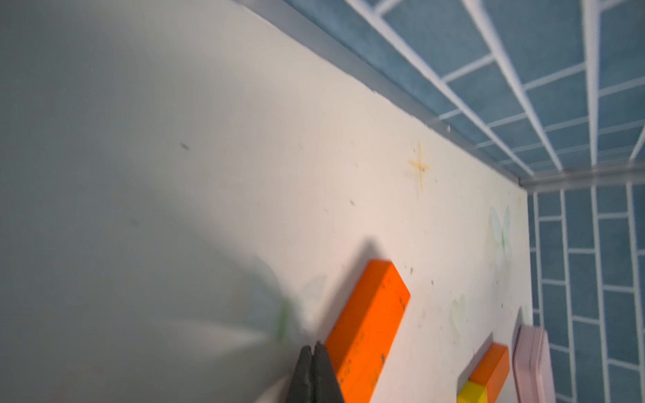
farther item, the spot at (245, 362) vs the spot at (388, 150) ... the spot at (388, 150)
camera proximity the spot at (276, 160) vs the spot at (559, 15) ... the spot at (276, 160)
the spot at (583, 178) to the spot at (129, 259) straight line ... 65 cm
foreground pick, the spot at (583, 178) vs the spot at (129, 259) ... the spot at (129, 259)
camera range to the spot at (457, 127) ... 26 cm
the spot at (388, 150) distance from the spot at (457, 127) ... 15 cm
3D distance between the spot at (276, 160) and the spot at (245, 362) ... 7 cm
